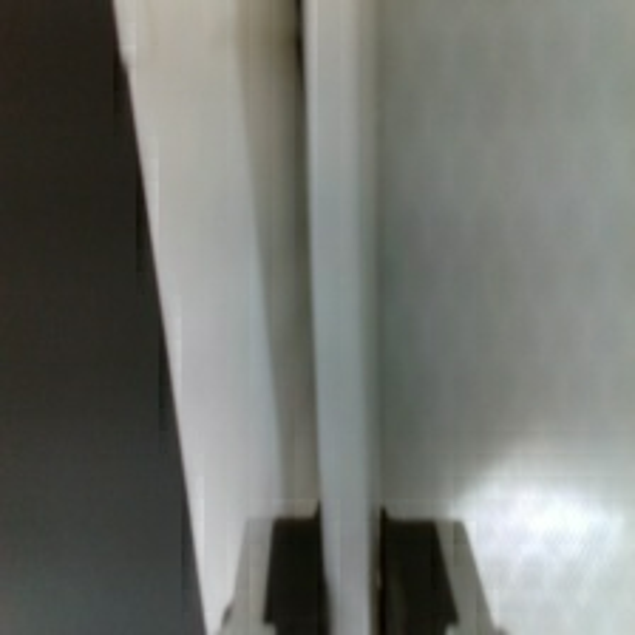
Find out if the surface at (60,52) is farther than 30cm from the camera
no

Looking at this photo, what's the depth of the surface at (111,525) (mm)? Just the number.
136

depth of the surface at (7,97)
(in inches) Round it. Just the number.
5

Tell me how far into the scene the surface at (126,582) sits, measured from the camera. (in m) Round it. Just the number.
0.14

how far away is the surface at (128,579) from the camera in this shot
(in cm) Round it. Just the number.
14

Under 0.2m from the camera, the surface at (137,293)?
yes

